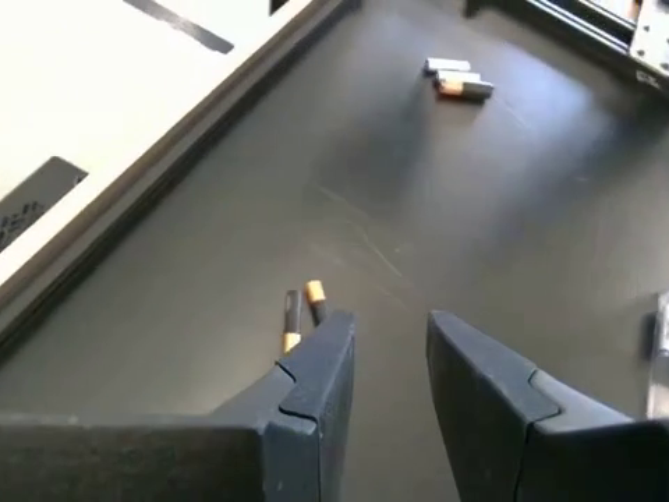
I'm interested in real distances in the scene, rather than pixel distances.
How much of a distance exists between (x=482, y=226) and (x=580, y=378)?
0.435ft

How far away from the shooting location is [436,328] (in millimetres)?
95

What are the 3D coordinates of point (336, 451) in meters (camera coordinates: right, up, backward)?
(0.000, -0.034, -0.077)

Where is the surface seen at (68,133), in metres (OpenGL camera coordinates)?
(-0.754, 0.335, -1.300)

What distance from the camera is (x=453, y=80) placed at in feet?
1.381

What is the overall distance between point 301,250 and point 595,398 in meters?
0.233

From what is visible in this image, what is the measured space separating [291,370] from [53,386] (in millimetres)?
239

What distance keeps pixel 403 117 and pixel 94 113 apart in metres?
1.256

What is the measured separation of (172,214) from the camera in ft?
1.033

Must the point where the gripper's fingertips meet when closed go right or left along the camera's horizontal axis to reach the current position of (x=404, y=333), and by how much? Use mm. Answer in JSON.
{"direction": "right", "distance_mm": 34}

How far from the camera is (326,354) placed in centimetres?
7.9

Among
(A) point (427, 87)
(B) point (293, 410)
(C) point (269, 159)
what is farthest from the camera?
(A) point (427, 87)

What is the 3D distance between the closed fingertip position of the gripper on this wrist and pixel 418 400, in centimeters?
19.6

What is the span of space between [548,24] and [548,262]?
317mm

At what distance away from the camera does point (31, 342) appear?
0.261 m

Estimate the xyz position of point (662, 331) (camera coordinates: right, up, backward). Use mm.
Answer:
(258, -63, -342)

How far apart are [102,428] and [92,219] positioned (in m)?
0.281

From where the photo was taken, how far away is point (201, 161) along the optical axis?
339mm

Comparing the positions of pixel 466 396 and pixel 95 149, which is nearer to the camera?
pixel 466 396

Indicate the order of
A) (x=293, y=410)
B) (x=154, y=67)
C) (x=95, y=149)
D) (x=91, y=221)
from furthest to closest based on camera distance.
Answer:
(x=154, y=67)
(x=95, y=149)
(x=91, y=221)
(x=293, y=410)

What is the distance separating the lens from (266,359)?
0.280 m

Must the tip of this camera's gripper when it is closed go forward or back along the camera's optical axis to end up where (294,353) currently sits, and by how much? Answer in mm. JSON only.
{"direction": "back", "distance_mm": 29}

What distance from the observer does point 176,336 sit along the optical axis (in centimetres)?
27.7

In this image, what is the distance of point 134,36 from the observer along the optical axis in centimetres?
152.4

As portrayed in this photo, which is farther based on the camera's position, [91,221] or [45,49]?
[45,49]

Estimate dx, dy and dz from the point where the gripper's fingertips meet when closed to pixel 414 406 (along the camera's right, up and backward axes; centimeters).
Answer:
(3.7, -7.9, -17.4)
